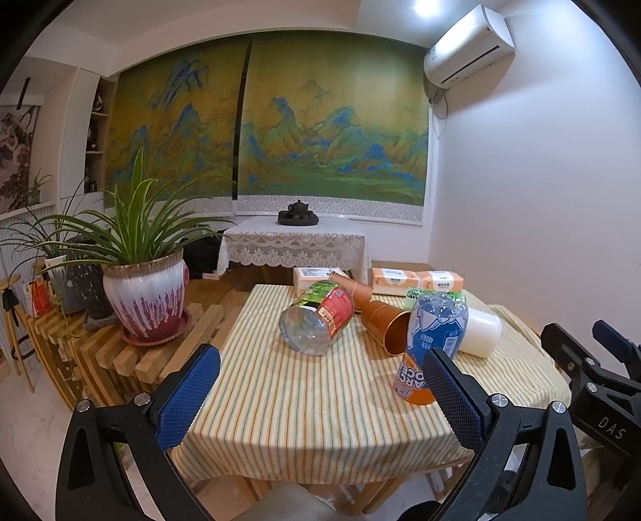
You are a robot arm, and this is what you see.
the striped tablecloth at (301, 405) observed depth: 0.252 m
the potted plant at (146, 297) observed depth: 0.298 m
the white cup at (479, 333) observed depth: 0.313 m
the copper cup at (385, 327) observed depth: 0.334 m
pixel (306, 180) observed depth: 1.750 m
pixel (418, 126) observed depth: 1.598 m
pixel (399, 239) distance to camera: 1.921 m
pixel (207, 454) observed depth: 0.201 m
